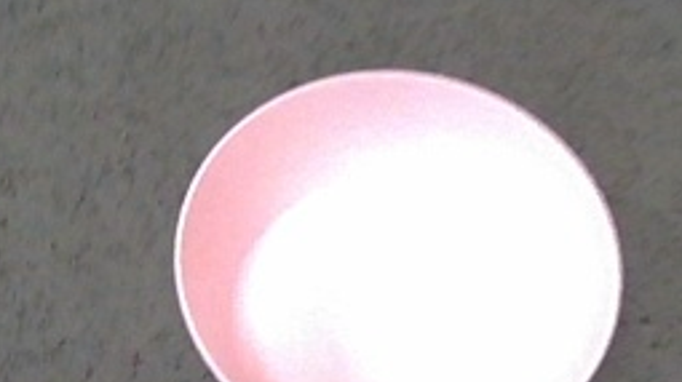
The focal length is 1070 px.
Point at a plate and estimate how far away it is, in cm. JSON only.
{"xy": [399, 249], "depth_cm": 33.8}
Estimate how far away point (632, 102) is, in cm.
38.0
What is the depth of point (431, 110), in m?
0.32
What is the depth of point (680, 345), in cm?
34.2
